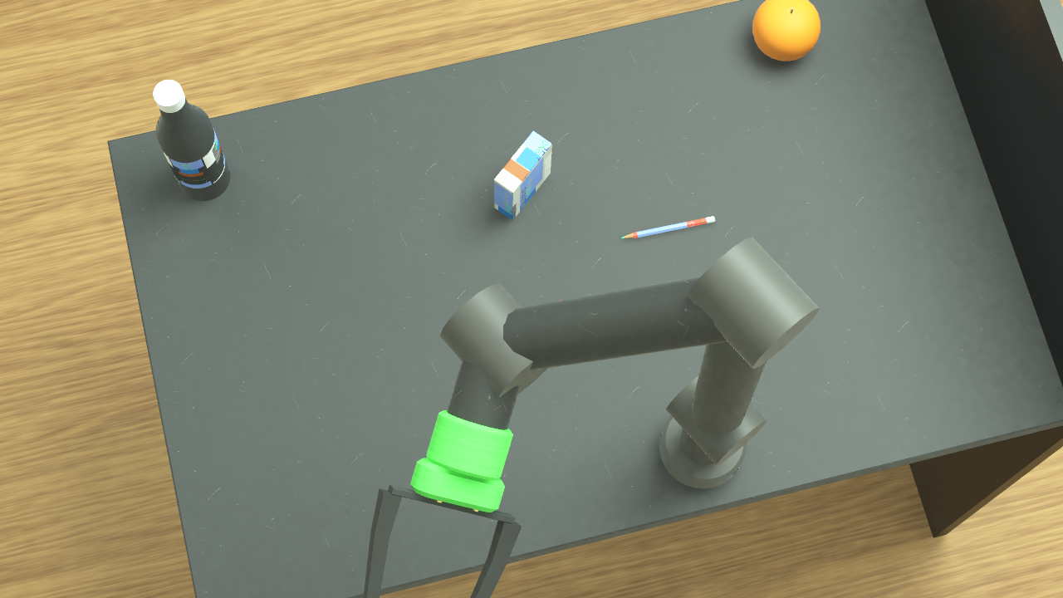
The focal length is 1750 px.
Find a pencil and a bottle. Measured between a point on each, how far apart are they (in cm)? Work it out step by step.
Pencil: at (670, 227), depth ≈ 200.8 cm
Bottle: at (190, 144), depth ≈ 187.6 cm
Difference in the image plane ≈ 53.1 cm
Depth difference = 200.8 − 187.6 = 13.2 cm
Distance = √(difference in the image plane² + depth difference²) = √(53.1² + 13.2²) = 54.7 cm
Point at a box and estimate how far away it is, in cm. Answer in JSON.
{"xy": [522, 175], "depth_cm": 193.7}
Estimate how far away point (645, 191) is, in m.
2.029
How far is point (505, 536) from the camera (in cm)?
152.7
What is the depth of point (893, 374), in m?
1.965
